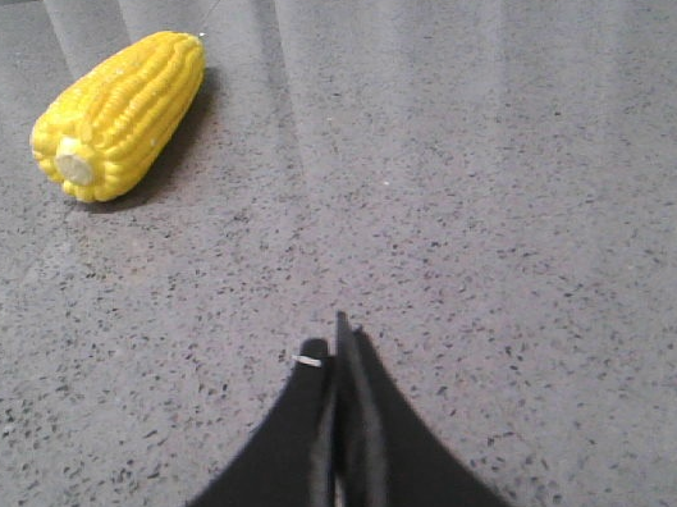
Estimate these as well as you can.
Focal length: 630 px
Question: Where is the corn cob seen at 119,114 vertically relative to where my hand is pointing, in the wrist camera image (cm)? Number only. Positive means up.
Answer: 1.2

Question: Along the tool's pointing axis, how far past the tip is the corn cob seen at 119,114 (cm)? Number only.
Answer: 18.5

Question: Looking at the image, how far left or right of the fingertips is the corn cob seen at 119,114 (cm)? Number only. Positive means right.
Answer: -9.8

